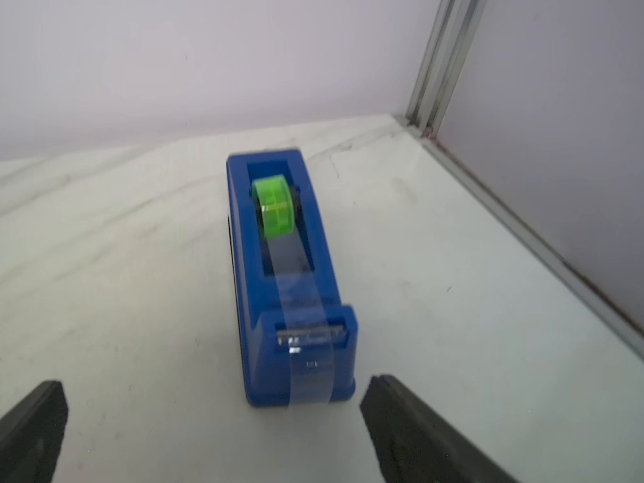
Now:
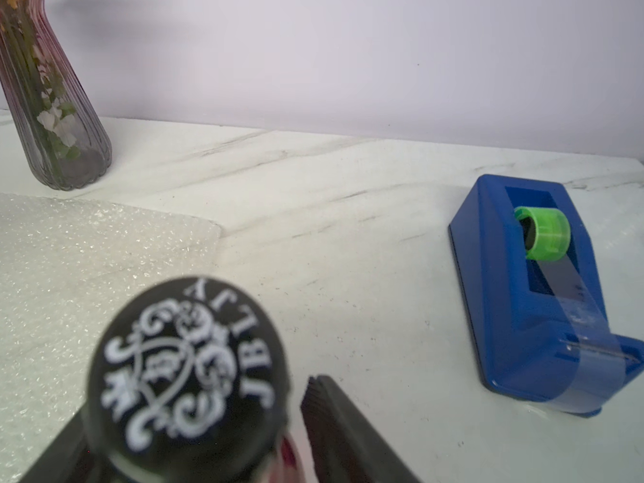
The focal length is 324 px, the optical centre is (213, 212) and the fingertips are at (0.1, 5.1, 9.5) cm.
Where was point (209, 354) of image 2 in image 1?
out of view
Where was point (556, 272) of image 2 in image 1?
[284, 247]
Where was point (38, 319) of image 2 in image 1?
out of view
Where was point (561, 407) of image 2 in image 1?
[311, 401]
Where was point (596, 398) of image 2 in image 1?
[323, 382]
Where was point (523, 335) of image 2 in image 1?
[254, 334]
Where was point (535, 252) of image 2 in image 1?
[269, 229]
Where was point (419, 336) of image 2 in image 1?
[186, 363]
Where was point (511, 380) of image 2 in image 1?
[261, 389]
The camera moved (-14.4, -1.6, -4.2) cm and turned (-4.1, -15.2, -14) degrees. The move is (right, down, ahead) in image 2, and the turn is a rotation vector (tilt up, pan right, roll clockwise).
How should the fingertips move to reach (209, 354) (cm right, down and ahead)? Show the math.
In image 1: out of view, so can't triangulate
Estimated depth ≈ 6.2 cm
Right of the camera ≈ -0.1 cm
Down from the camera ≈ 2.5 cm
From the fingertips = (right, down, depth) − fingertips = (-0.1, 2.5, 6.2) − (0.1, 5.1, 9.5) = (-0.2, -2.6, -3.3) cm
Between the fingers? no
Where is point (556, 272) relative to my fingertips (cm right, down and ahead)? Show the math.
In image 1: (284, 247)
Lens distortion: small
Without the rotation = (284, 247) rotated by (4.1, 15.2, 14) degrees = (371, 255)
Parallax in x = 371 − 556 = -185 px
Pixels from centre = 371 − 213 = 158 px
Depth = (focal length × move right − pixels from centre × move ahead) / parallax = (324 × (-14.4) − 158 × (-4.2)) / (-185) = (-4665.6 − (-663.6)) / (-185) = -4002 / (-185) = 21.6 cm
Right of the camera ≈ 23.0 cm
Down from the camera ≈ 3.8 cm
From the fingertips = (right, down, depth) − fingertips = (23.0, 3.8, 21.6) − (0.1, 5.1, 9.5) = (22.9, -1.3, 12.1) cm
Between the fingers? no
